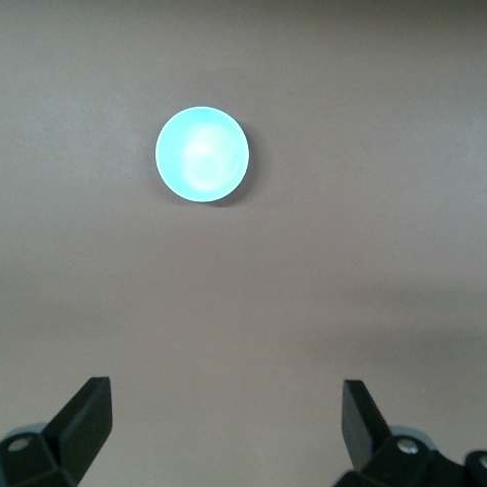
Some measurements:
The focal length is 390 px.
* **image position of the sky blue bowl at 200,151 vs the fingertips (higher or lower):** higher
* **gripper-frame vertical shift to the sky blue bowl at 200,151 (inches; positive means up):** +5.6
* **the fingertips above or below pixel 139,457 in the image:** above
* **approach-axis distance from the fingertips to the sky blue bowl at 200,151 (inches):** 15.5
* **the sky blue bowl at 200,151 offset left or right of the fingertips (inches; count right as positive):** -2.4
